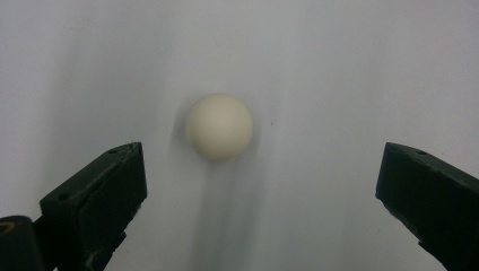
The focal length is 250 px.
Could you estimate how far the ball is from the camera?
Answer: 5 in
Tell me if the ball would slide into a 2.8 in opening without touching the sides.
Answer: yes
